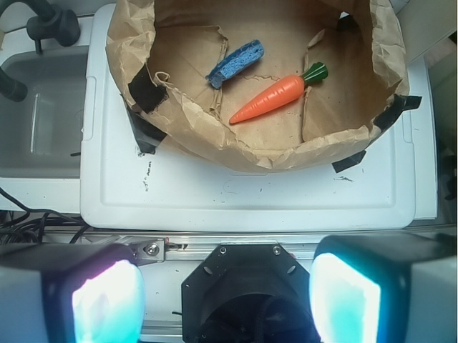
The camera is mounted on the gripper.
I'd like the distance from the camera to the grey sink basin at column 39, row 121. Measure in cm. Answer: 32.4 cm.
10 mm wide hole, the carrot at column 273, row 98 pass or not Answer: Nope.
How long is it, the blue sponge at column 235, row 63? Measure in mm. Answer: 77 mm.
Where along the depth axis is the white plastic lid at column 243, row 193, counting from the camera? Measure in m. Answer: 0.280 m.
